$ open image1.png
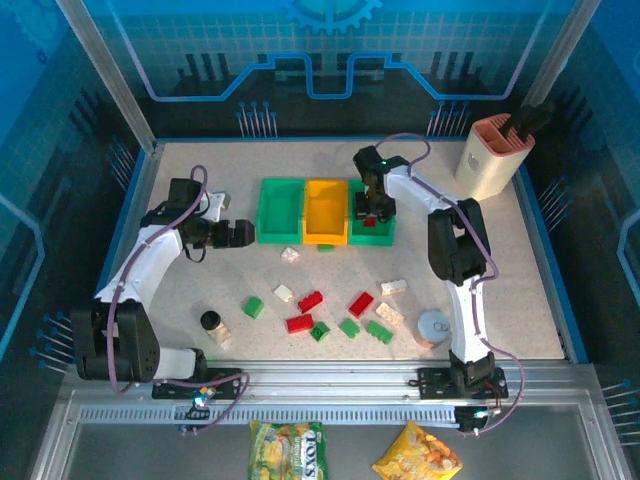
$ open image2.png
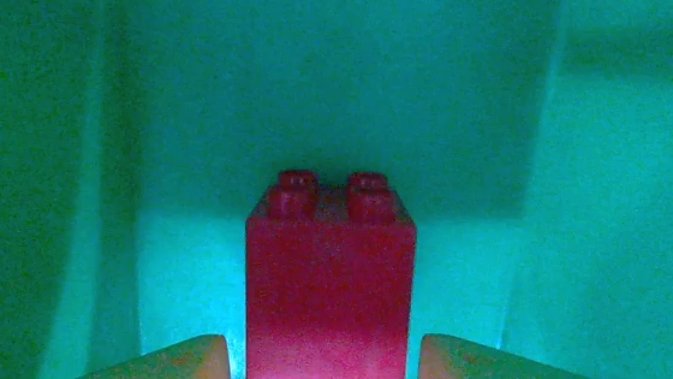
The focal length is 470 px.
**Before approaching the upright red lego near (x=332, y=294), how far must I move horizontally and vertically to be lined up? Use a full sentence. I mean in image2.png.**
Depth aside, aligning with the upright red lego near (x=332, y=294) needs a move of 0.2 centimeters right and 1.5 centimeters up.

